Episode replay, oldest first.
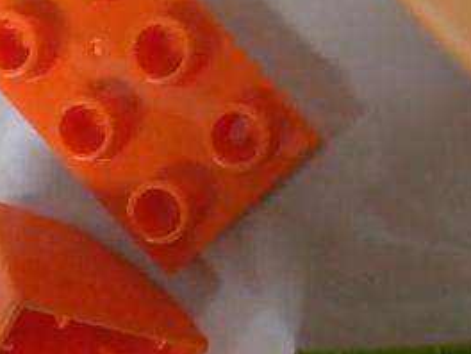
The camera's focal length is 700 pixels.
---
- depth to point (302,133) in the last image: 0.104 metres
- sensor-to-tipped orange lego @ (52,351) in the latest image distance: 0.100 metres
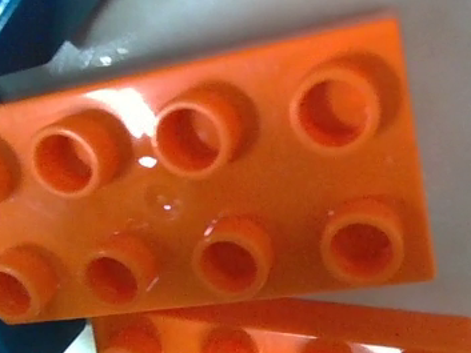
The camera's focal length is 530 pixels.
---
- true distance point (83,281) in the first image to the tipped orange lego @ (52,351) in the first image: 0.011 metres
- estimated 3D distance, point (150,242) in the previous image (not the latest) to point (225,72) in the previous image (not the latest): 0.027 metres
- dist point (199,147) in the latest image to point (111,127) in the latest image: 0.011 metres
